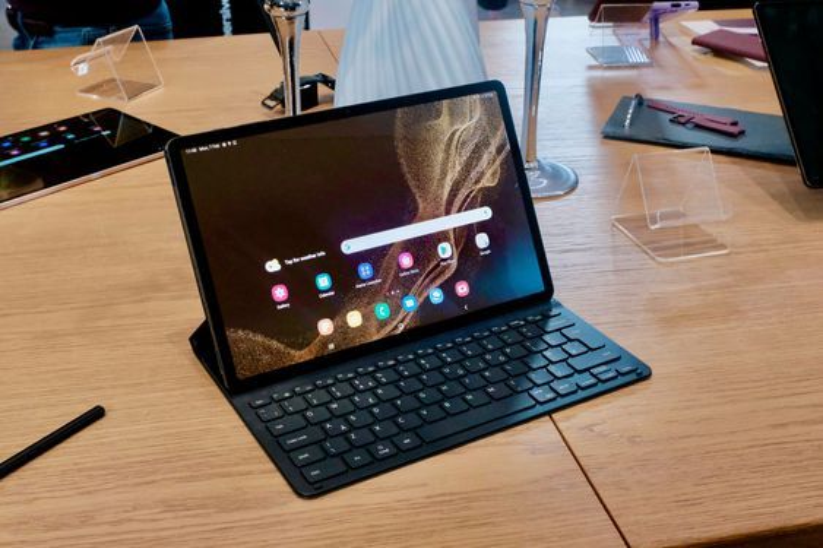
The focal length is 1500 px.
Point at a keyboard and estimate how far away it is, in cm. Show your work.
Pixel: (431, 395)
Edge pixels: (259, 442), (630, 354)
Apparent span = √((630 − 259)² + (442 − 354)²) = 381 px
Actual span ≈ 26.6 cm
Depth = focal length × actual span / apparent span = 1500 × 26.6 / 381 = 104.7 cm
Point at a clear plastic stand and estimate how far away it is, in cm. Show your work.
Pixel: (673, 205)
Edge pixels: (655, 152), (689, 257)
Apparent span = √((689 − 655)² + (257 − 152)²) = 110 px
Actual span ≈ 9.6 cm
Depth = focal length × actual span / apparent span = 1500 × 9.6 / 110 = 130.9 cm
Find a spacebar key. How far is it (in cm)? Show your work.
Pixel: (475, 418)
Edge pixels: (420, 436), (532, 399)
Apparent span = √((532 − 420)² + (436 − 399)²) = 118 px
Actual span ≈ 8.1 cm
Depth = focal length × actual span / apparent span = 1500 × 8.1 / 118 = 103.0 cm
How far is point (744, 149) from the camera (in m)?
1.422
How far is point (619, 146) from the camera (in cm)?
144.9
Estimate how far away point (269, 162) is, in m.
1.077
